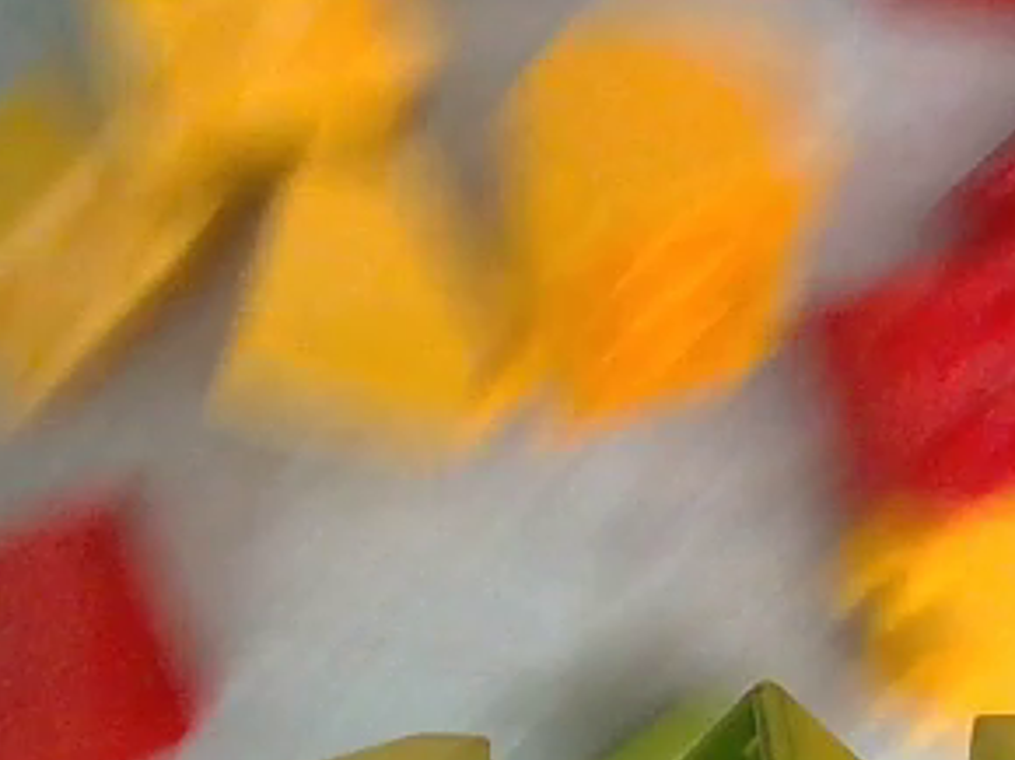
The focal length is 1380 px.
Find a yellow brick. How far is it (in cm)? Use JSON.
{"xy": [379, 327], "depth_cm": 16.3}
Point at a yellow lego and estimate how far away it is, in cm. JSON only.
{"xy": [22, 264], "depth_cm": 15.6}
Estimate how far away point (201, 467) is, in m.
0.186
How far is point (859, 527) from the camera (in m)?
0.199
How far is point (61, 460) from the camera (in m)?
0.182
